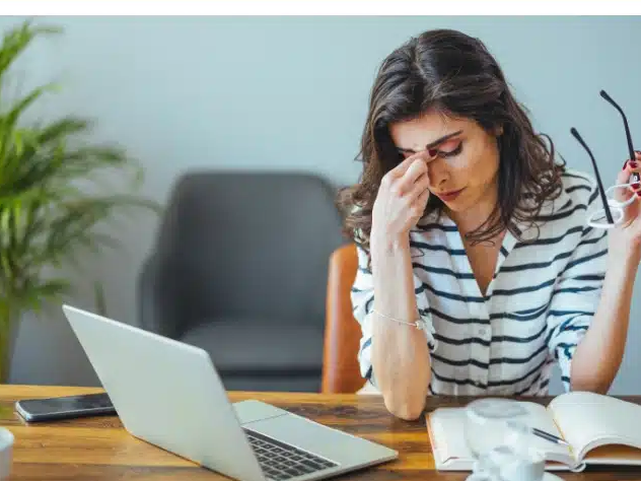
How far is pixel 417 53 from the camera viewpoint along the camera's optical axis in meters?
1.59

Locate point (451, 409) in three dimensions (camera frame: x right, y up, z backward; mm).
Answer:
(180, -231, -1419)

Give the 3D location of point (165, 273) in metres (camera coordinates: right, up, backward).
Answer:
(-0.46, -0.10, -3.11)

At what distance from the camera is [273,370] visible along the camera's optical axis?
2.82m

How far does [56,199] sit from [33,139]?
18 centimetres

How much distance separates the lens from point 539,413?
137 centimetres

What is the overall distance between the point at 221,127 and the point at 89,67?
446 mm

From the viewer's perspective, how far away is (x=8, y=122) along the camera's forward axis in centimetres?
295

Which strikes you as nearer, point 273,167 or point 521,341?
point 521,341

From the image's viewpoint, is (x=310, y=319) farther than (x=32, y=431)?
Yes

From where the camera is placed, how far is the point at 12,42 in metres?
3.06

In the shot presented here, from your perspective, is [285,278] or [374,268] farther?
[285,278]

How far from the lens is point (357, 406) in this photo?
1.46 meters

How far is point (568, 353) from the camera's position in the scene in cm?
163

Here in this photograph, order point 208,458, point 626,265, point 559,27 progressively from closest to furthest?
1. point 208,458
2. point 626,265
3. point 559,27

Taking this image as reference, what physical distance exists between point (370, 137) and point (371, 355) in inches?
13.4

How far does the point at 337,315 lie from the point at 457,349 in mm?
237

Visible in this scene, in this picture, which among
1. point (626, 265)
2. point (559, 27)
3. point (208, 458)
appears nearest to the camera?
point (208, 458)

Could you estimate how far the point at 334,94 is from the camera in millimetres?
3247

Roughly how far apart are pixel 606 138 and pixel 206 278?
1.28 m

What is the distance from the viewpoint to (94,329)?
1.28 metres

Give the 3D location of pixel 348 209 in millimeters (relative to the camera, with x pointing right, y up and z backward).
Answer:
(80, 89, -3000)

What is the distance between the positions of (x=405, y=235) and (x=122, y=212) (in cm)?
197
